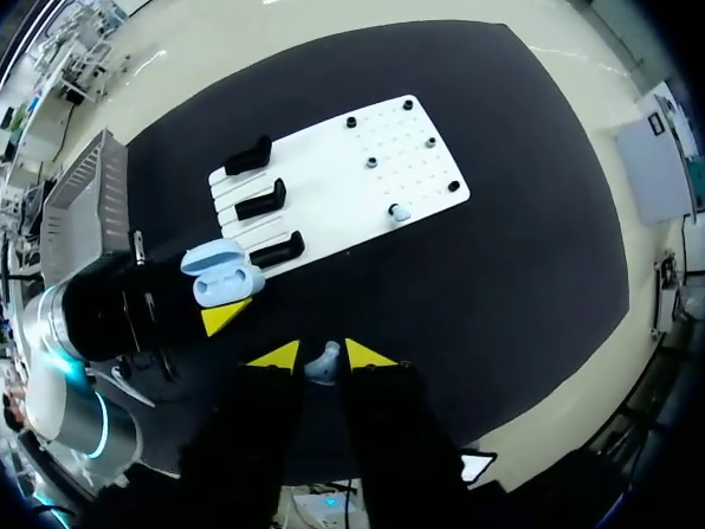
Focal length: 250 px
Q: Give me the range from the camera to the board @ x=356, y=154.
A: about 27.4 centimetres
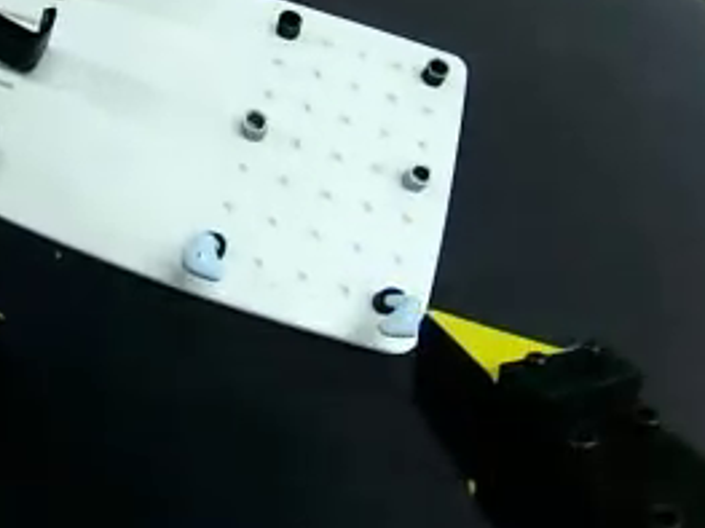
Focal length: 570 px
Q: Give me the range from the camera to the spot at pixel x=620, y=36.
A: about 34.5 centimetres
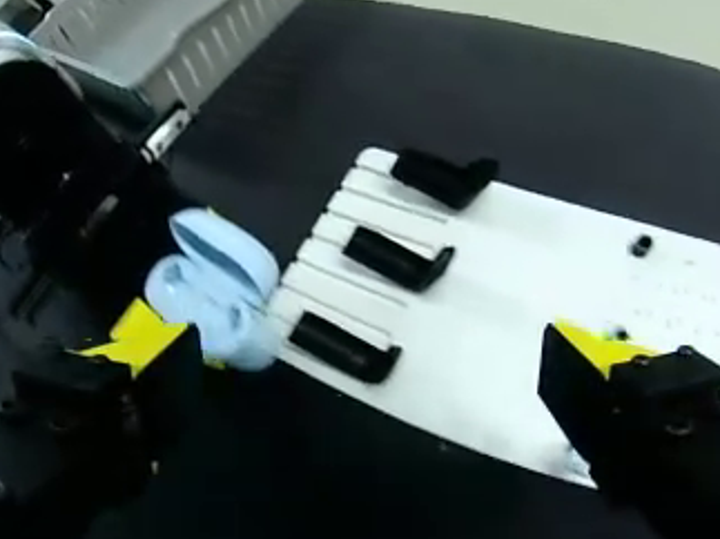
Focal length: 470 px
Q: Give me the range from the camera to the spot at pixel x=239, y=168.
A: about 35.8 centimetres
